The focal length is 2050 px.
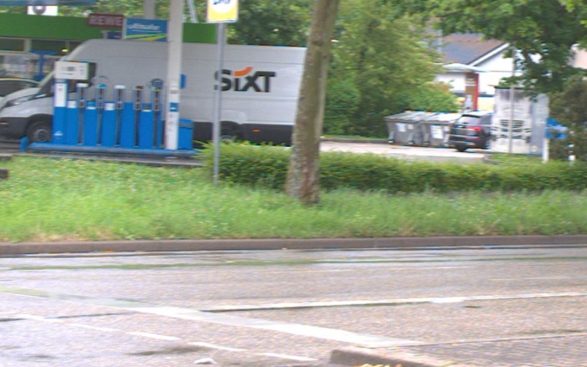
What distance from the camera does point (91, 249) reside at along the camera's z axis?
80.3 ft

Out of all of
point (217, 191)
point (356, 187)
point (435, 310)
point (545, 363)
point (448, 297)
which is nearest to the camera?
point (545, 363)

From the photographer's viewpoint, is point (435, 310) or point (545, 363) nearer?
point (545, 363)

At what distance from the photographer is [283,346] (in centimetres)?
1394

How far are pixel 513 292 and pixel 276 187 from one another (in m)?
10.9

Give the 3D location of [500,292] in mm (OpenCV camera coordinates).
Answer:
(1948, 1019, 19265)

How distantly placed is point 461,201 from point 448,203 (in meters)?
0.20

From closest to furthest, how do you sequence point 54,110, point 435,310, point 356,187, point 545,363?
point 545,363 < point 435,310 < point 356,187 < point 54,110

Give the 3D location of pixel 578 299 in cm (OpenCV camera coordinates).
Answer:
(267, 108, 1912)

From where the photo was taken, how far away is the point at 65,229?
24464 millimetres

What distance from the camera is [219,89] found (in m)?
46.0

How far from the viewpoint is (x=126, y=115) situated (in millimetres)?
44116

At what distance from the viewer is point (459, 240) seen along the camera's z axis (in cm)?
2798

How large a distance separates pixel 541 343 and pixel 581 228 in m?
16.3

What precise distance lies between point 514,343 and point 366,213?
1401cm

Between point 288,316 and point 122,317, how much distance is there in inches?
52.5

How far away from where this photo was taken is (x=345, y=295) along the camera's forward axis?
18.6m

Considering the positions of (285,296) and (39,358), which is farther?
(285,296)

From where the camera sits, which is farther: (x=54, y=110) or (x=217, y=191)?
(x=54, y=110)

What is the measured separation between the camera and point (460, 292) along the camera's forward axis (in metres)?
19.1

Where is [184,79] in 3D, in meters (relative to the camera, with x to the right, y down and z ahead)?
(-2.34, -2.24, 44.27)

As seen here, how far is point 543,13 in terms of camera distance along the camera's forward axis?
55914 mm

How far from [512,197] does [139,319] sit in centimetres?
1786
